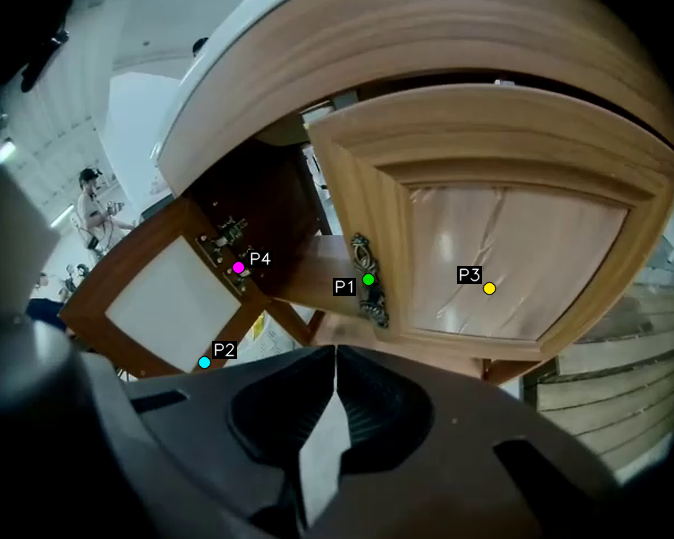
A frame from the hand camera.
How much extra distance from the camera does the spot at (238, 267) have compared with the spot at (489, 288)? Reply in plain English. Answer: The camera's distance to the spot at (238, 267) is greater than its distance to the spot at (489, 288) by 0.186 m.
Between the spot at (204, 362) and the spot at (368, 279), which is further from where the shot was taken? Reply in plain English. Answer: Of the two, the spot at (368, 279) and the spot at (204, 362), the farther is the spot at (204, 362).
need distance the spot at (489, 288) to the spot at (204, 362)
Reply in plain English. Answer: Between the spot at (489, 288) and the spot at (204, 362), the distance is 0.424 m.
